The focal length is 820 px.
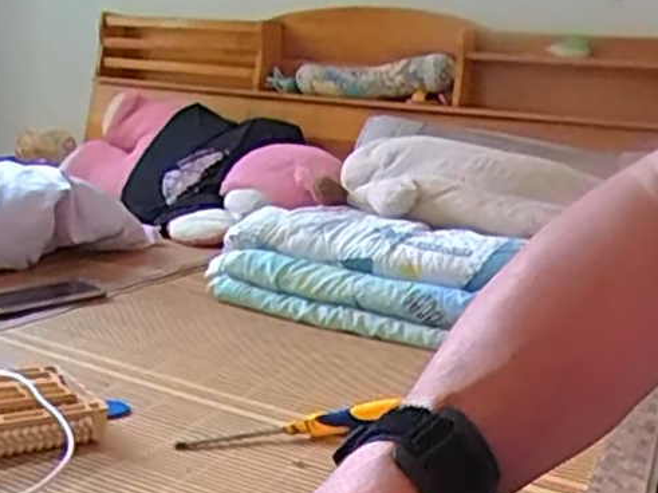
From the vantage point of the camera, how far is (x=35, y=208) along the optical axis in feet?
3.909

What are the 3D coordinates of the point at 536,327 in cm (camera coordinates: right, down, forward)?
(9.0, 3.5, 35.2)

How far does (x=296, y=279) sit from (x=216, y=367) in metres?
0.228

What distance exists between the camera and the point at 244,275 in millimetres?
1147

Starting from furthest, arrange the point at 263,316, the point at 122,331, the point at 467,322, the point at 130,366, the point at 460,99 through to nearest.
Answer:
1. the point at 460,99
2. the point at 263,316
3. the point at 122,331
4. the point at 130,366
5. the point at 467,322

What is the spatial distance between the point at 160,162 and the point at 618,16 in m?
1.007

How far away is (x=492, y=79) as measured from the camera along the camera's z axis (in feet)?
5.500

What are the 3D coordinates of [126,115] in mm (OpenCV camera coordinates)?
(-472, -305, 1907)

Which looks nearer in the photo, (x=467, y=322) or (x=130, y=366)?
(x=467, y=322)

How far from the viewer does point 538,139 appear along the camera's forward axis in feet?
5.341

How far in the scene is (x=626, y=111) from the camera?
164.4 cm

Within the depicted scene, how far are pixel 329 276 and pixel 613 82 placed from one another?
88.4 cm

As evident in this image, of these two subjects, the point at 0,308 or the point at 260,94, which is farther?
the point at 260,94

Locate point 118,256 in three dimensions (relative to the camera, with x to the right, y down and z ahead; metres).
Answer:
(-0.351, 0.017, 1.365)

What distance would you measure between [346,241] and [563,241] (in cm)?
76.3

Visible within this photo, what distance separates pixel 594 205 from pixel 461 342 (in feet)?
0.329

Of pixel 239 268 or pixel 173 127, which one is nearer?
pixel 239 268

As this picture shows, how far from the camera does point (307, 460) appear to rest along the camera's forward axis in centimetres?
70.8

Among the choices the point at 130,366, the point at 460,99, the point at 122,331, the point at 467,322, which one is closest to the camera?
the point at 467,322

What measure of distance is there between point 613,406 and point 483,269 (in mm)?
684

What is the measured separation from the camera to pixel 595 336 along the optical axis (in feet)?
1.171

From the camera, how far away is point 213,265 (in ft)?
3.914

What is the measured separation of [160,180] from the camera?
65.65 inches
